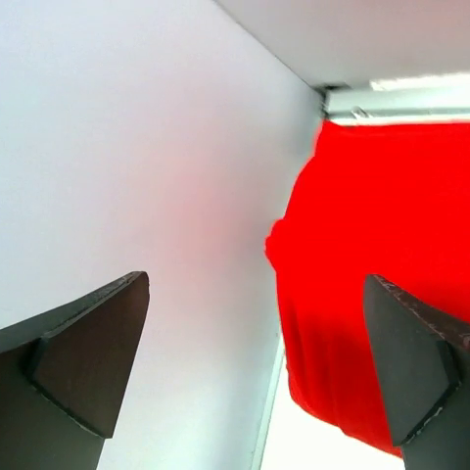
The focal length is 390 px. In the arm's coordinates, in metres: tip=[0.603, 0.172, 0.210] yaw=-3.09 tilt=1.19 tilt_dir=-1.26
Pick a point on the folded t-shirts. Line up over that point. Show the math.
Folded t-shirts: pixel (451, 225)
Going straight down, the gripper lands at: (380, 303)
Gap right in the image ≈ 0.052 m
Gap up in the image ≈ 0.051 m
Image right, in the arm's axes = (cos(yaw), sin(yaw)) = (cos(-3.09), sin(-3.09)) = (-0.999, -0.052)
Image up, in the arm's axes = (-sin(yaw), cos(yaw)) = (0.052, -0.999)
Move = gap right × image right + gap up × image up = 0.052 × (-0.999, -0.052) + 0.051 × (0.052, -0.999) = (-0.049, -0.054) m
Goal = tip + move = (0.603, 0.172) + (-0.049, -0.054) = (0.554, 0.118) m
Distance to move = √((-0.049)² + (-0.054)²) = 0.073 m
Lined up before moving (within 0.02 m)? 0.073 ≥ 0.02, so no
